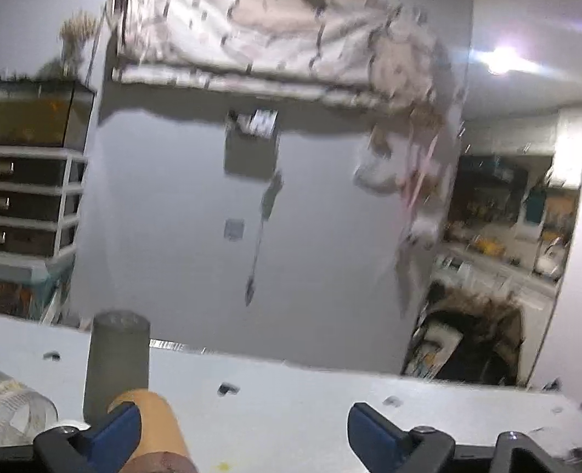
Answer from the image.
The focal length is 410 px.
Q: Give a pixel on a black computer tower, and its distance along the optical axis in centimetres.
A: Not visible.
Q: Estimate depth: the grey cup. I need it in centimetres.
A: 35.7
